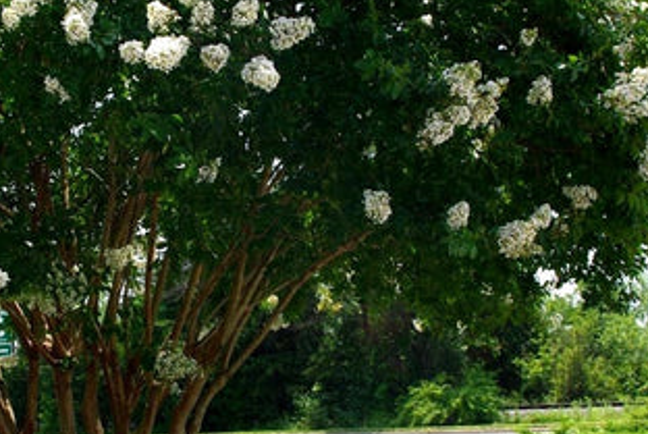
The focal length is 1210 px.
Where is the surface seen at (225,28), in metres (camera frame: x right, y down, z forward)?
(-0.40, -0.78, 4.95)

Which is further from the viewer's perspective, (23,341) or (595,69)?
(23,341)

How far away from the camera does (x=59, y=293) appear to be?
18.4ft

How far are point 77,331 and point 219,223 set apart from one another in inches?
44.7

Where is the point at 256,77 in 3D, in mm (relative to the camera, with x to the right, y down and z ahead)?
(-262, -540, 4705)

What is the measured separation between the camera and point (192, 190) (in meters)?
5.37

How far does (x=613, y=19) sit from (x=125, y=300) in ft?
10.2

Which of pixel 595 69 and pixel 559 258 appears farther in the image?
pixel 559 258

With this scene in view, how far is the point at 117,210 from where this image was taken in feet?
21.3

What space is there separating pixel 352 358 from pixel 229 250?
1191 inches

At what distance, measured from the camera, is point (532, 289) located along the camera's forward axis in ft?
22.4

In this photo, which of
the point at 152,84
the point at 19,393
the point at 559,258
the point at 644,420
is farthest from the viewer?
the point at 19,393

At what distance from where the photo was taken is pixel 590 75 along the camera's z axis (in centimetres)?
556

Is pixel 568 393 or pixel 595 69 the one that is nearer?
pixel 595 69

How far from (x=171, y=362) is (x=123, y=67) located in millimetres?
1980

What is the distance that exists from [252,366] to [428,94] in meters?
34.1

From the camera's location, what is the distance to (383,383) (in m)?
36.2

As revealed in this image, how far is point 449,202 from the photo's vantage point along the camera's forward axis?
5.30m

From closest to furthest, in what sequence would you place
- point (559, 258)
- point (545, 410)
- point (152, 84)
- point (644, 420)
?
point (152, 84), point (559, 258), point (644, 420), point (545, 410)

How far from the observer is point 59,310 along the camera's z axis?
5.74 meters

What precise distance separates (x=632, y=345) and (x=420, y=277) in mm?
36651

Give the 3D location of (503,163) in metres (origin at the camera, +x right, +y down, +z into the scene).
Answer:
(0.79, -0.24, 5.56)

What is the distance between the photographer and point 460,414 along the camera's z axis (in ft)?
109
